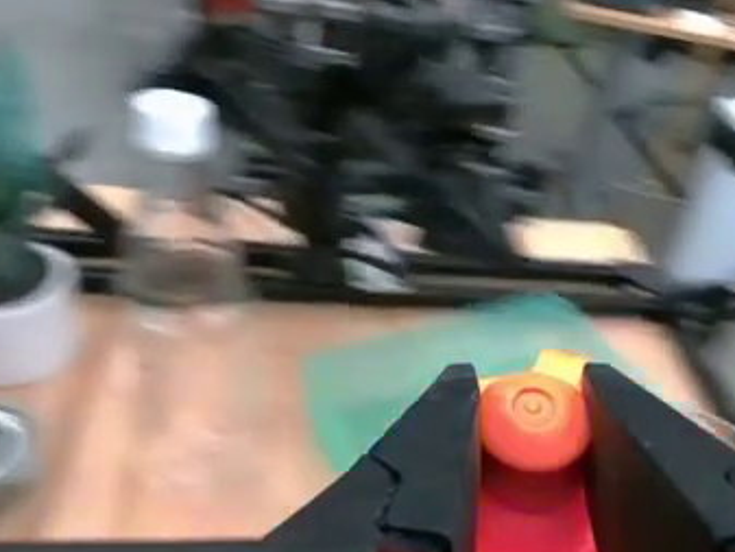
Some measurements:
### Check whether the width of the cap at pixel (175, 129) is under 0.057 m.
Yes.

### Need depth of the cap at pixel (175, 129) from the camera. Measure in m. Just the number.
0.346

